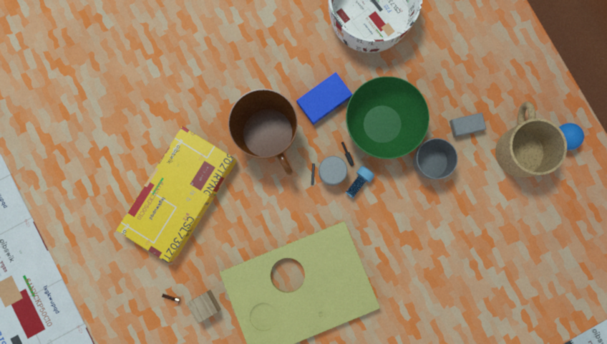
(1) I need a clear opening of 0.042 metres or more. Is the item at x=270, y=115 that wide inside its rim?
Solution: yes
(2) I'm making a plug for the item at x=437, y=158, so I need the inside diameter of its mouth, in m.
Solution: roughly 0.055 metres
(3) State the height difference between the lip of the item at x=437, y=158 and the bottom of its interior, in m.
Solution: roughly 0.045 metres
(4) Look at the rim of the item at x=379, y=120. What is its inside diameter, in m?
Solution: roughly 0.114 metres
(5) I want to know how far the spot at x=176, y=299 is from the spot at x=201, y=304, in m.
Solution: roughly 0.046 metres
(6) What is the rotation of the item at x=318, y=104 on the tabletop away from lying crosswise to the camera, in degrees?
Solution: roughly 36°
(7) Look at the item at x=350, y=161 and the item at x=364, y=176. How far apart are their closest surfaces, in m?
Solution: roughly 0.010 metres
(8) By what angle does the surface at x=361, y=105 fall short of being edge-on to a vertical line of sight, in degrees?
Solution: roughly 42°
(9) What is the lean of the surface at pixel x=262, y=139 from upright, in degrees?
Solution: roughly 90°
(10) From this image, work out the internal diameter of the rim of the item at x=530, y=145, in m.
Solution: roughly 0.072 metres
